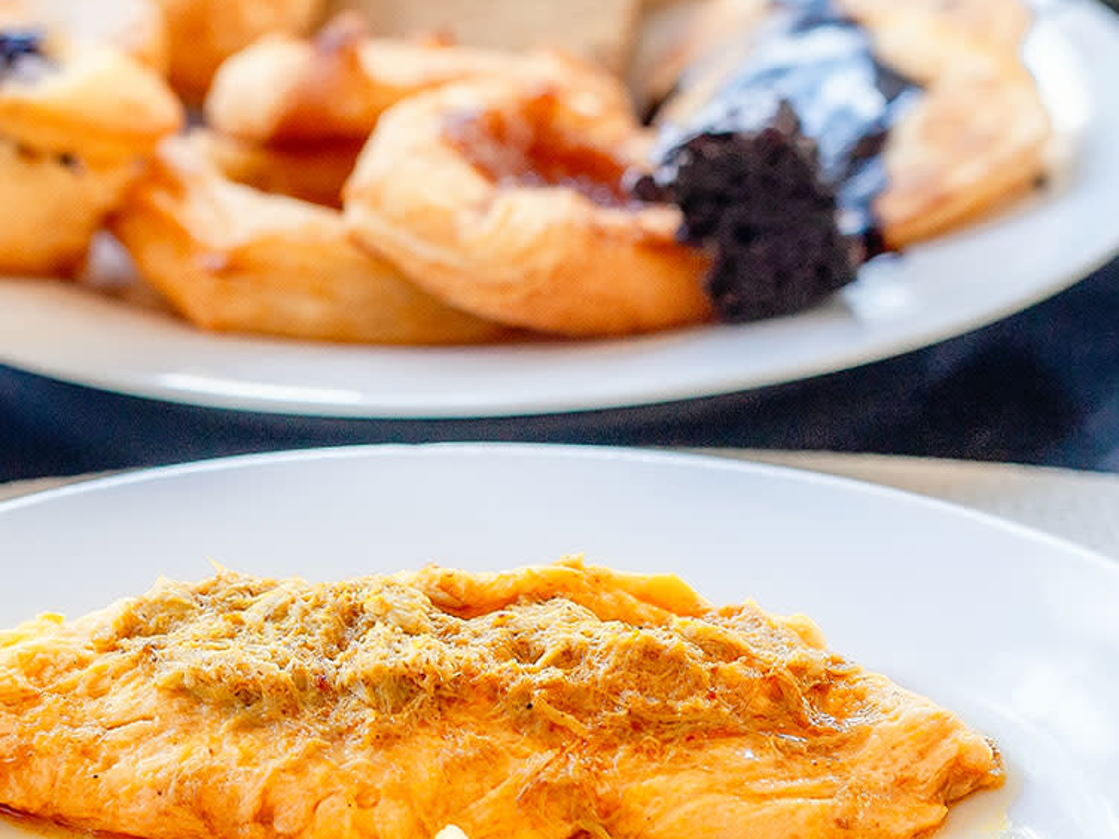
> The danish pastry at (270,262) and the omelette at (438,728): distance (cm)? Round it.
16 cm.
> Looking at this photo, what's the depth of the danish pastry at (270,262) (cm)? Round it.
70 cm.
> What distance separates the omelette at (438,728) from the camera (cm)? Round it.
57 cm.
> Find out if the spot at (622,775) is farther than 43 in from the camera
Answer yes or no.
No.
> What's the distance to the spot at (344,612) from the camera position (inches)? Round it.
23 in.
